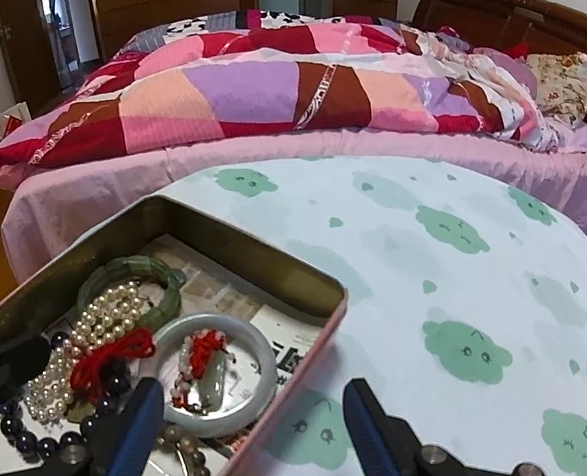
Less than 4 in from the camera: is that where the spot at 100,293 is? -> no
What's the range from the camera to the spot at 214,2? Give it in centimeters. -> ~253.4 cm
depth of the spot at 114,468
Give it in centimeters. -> ~6.1 cm
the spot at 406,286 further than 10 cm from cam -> yes
